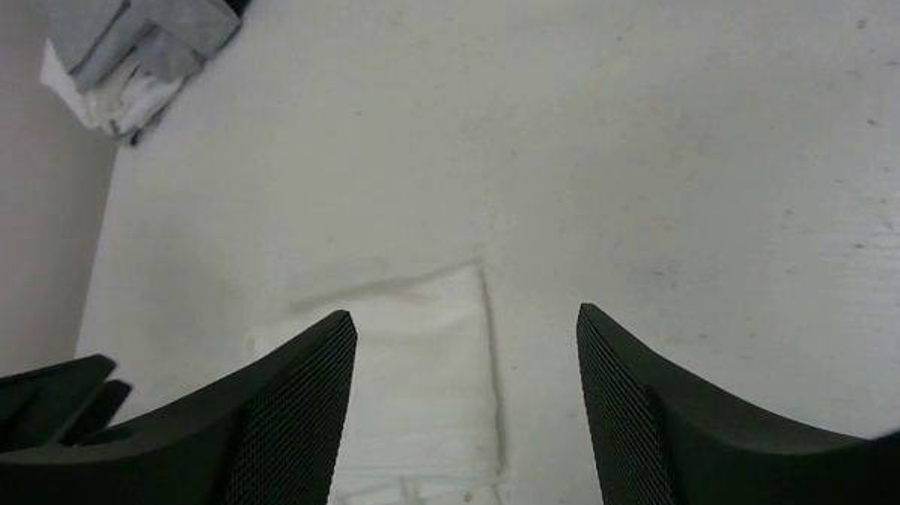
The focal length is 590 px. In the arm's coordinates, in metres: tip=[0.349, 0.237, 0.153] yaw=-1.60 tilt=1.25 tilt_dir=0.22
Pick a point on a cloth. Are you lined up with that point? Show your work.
Cloth: at (419, 441)
Where the gripper would land if it went straight down: (660, 357)
Offset right in the picture ~ -0.137 m
Offset up in the picture ~ -0.035 m
Picture right, in the arm's axes = (cos(yaw), sin(yaw)) = (cos(-1.60), sin(-1.60)) = (-0.029, -1.000)
Picture up, in the arm's axes = (-sin(yaw), cos(yaw)) = (1.000, -0.029)
Move = offset right * picture right + offset up * picture up = -0.137 * (-0.029, -1.000) + (-0.035) * (1.000, -0.029) = (-0.031, 0.138) m
Target = tip + move = (0.349, 0.237) + (-0.031, 0.138) = (0.318, 0.375) m
Length of the move = sqrt((-0.031)**2 + 0.138**2) = 0.141 m
Lined up (within 0.02 m)? 0.141 >= 0.02, so no
